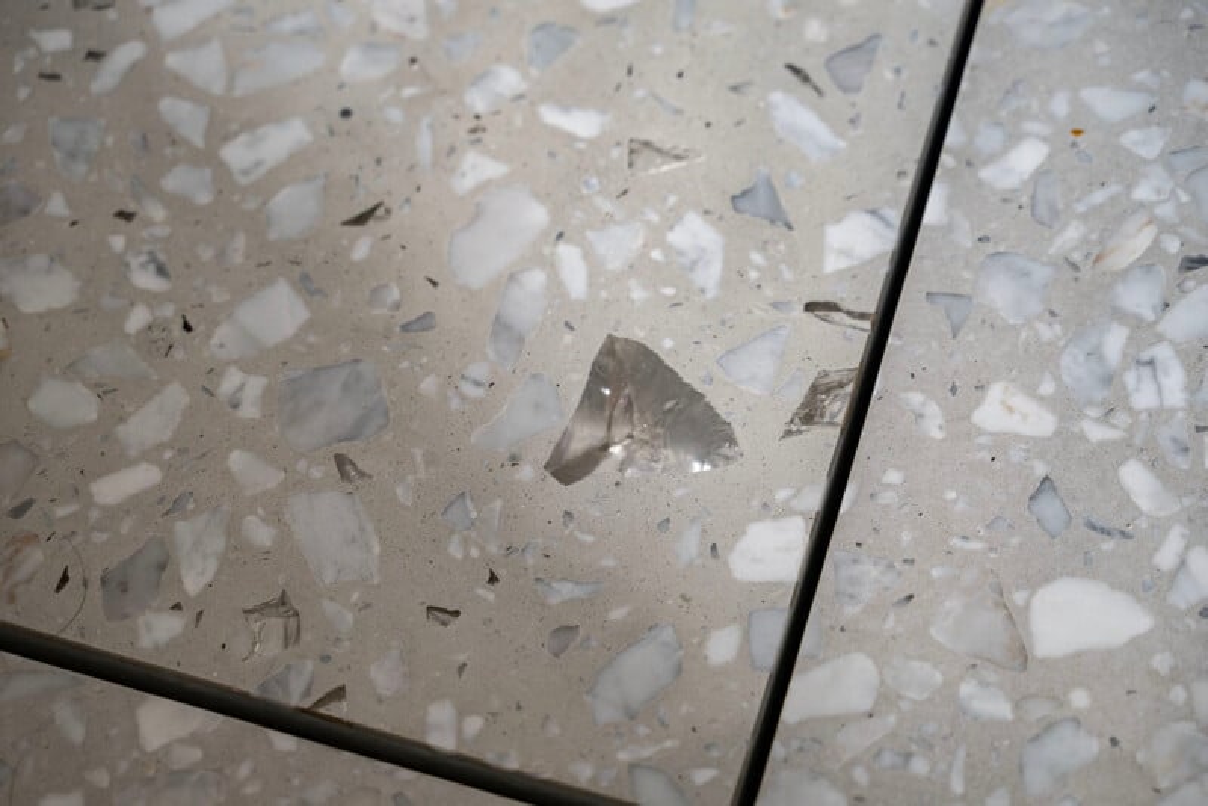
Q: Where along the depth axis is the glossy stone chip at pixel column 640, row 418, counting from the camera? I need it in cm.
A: Roughly 30.3 cm.
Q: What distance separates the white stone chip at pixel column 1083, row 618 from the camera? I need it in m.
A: Roughly 0.290 m.
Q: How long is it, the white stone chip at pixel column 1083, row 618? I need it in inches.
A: Roughly 0.8 in.
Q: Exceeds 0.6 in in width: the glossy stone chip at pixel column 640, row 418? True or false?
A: True.
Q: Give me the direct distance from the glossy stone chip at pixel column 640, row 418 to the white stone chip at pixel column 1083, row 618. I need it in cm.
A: Roughly 8.6 cm.
